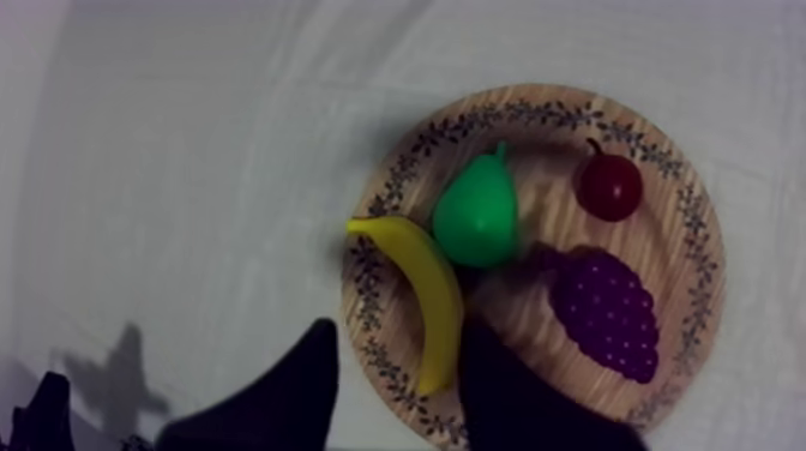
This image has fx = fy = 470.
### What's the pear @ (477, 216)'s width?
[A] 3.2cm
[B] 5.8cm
B

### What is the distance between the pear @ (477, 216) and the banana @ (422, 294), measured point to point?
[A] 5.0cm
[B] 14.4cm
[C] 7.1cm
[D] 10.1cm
C

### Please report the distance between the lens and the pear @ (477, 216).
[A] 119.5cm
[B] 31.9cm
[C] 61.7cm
B

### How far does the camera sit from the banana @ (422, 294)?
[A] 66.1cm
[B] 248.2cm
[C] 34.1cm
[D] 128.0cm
C

